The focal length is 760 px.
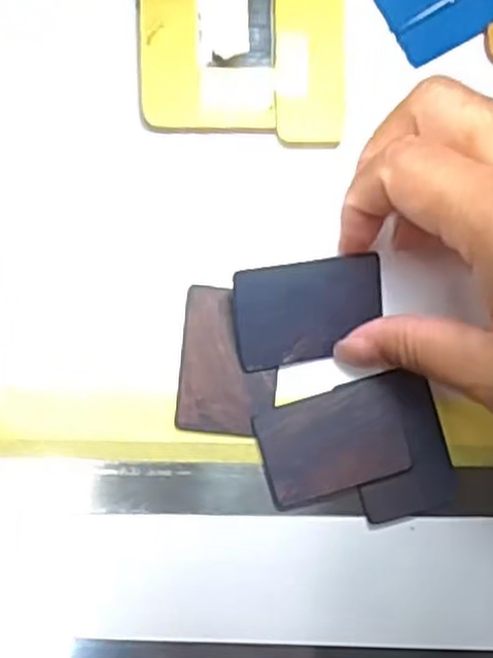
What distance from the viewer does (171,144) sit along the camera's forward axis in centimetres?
28.0

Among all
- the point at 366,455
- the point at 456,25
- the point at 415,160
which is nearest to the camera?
the point at 415,160

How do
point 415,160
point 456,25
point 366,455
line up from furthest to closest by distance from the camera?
point 456,25
point 366,455
point 415,160

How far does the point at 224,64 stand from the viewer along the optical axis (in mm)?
283

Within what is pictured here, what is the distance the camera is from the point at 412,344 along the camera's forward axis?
24.9 cm

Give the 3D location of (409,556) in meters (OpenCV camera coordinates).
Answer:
(0.059, 0.083, 0.267)

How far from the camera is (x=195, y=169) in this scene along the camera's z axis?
281 mm

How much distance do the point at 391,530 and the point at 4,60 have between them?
0.706ft

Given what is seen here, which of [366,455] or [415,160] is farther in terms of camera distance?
[366,455]

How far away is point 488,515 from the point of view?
0.27 meters

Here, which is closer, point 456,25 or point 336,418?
point 336,418

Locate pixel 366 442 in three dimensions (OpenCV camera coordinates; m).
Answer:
(0.043, 0.041, 0.268)

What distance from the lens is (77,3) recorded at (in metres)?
0.29

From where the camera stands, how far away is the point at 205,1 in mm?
288

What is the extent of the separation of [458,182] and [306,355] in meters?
0.08

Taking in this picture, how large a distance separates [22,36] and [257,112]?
0.286 ft

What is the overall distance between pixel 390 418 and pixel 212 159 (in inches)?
4.39

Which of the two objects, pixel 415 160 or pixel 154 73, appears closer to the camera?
pixel 415 160

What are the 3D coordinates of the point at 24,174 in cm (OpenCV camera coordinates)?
(-7.8, -5.2, 27.4)

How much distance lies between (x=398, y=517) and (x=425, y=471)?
1.9 centimetres

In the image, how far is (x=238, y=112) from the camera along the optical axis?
0.917ft

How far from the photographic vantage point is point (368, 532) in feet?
0.88

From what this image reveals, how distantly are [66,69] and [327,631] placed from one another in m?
0.22
